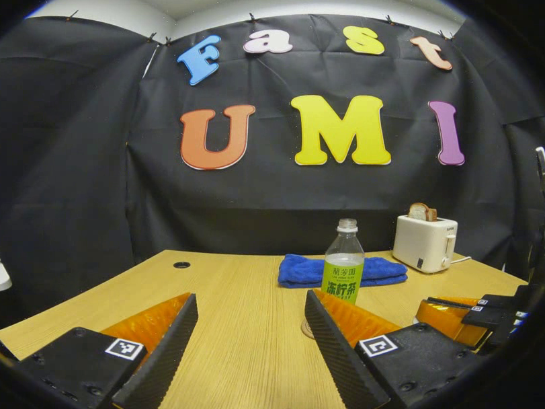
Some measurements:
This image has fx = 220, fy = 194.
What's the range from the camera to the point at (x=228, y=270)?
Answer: The point at (x=228, y=270) sits about 52.0 cm away.
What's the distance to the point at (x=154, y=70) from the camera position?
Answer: 75.4 cm, roughly.
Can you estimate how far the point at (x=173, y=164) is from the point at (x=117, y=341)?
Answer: Looks like 74.7 cm.
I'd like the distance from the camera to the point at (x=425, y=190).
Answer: About 63.7 cm from the camera.
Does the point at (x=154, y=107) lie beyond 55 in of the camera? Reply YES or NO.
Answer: NO
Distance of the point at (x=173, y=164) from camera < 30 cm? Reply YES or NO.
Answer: NO
